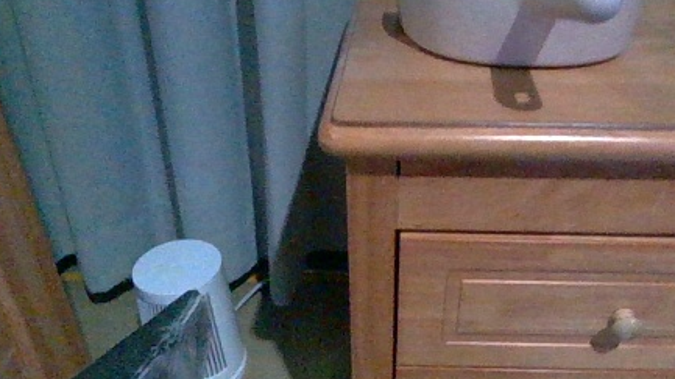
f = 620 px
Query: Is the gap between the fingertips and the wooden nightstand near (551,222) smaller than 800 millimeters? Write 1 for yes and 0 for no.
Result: 1
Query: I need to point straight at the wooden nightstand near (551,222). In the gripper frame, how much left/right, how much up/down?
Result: right by 106 millimeters, down by 187 millimeters
